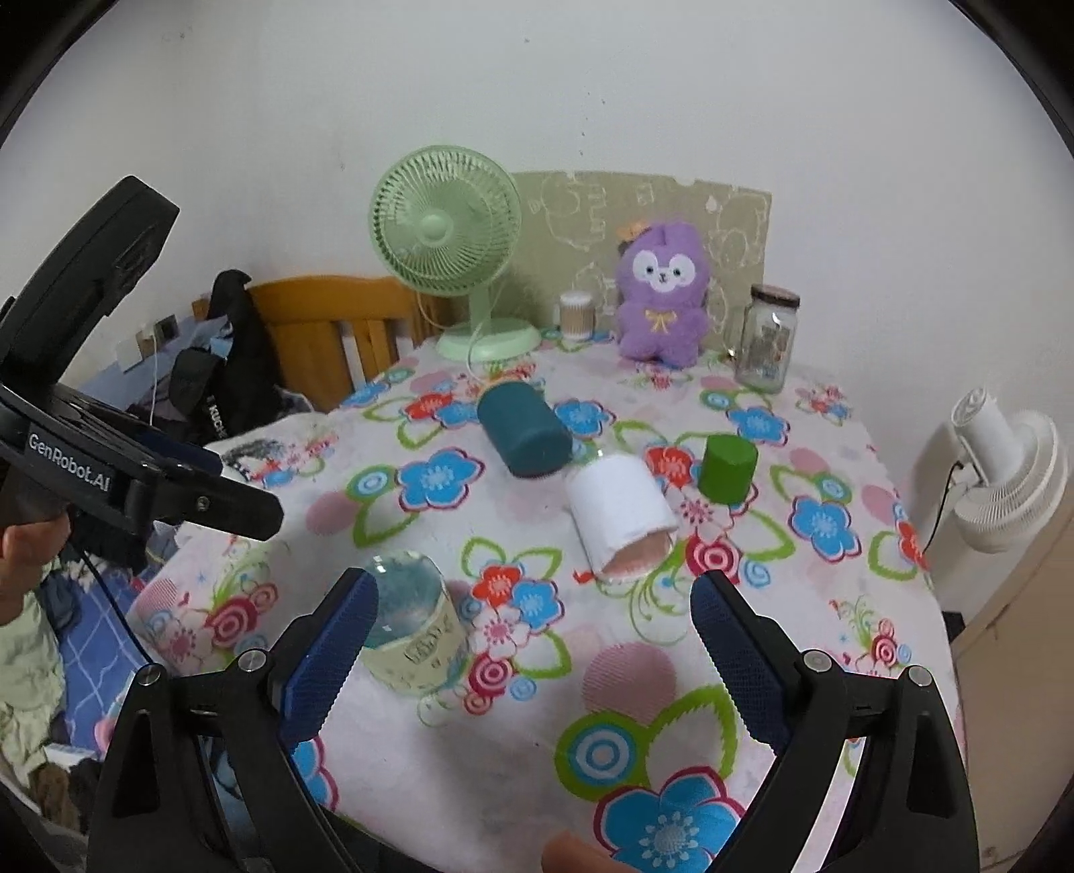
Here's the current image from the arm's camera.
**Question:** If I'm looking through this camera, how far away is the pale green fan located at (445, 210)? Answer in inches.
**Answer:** 18

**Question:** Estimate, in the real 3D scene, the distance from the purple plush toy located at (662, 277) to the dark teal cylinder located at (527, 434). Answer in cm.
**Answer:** 35

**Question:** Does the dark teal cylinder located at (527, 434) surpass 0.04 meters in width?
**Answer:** yes

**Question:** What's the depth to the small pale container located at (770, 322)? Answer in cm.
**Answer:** 46

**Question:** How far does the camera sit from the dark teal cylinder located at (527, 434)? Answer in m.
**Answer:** 0.36

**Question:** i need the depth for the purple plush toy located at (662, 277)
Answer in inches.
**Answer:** 21

